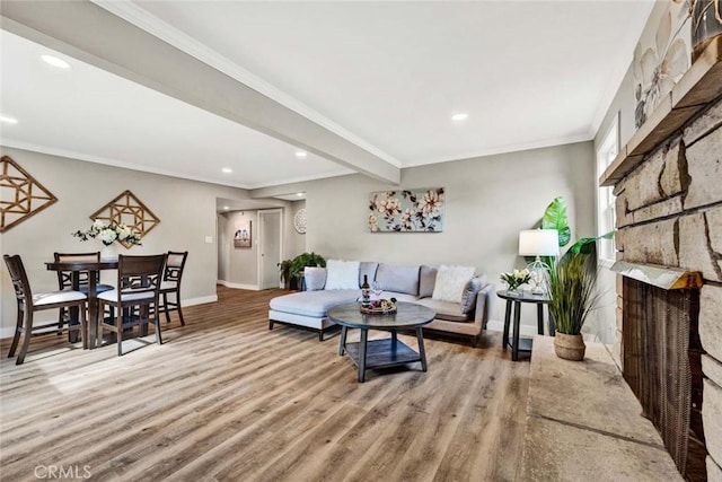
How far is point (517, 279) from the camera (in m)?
3.295
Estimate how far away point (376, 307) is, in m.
3.021
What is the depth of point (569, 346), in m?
1.835
